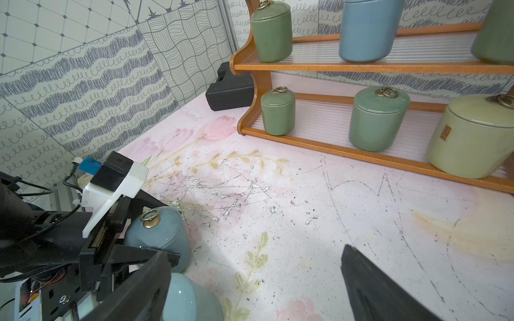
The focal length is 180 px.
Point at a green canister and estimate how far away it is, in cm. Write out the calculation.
Pixel: (270, 19)
Opposite edges: (252, 31), (291, 30)
Apparent size = sqrt((291 - 252)^2 + (31 - 30)^2) = 39 px
Physical size ≈ 7.2 cm
Distance = focal length * physical size / apparent size = 180 * 7.2 / 39 = 33.2 cm
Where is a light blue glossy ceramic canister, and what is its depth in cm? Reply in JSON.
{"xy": [370, 22], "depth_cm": 24.1}
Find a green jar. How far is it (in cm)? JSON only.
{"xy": [381, 104], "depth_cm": 28.8}
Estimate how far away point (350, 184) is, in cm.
32.5
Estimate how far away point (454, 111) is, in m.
0.24
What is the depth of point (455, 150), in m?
0.25
